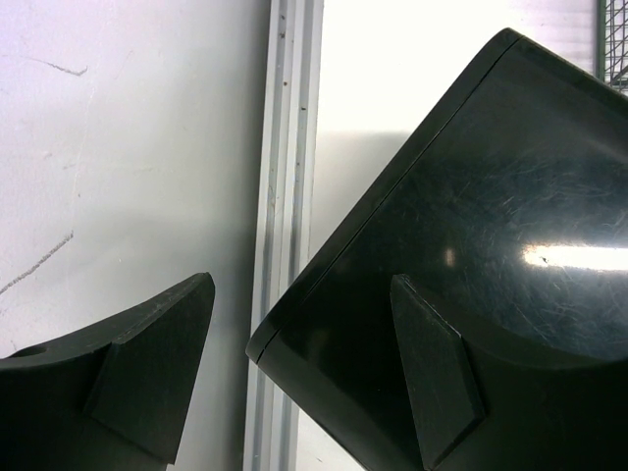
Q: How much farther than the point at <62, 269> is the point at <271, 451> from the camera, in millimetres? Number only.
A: 122
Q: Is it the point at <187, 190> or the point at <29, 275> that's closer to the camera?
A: point at <29, 275>
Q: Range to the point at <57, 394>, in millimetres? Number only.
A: 62
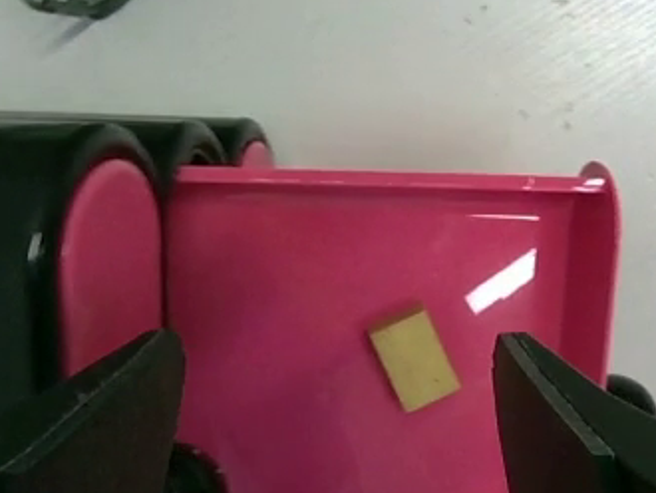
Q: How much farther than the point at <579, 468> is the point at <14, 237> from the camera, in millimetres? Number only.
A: 85
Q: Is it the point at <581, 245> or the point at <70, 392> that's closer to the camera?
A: point at <70, 392>
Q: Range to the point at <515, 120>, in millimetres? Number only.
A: 315
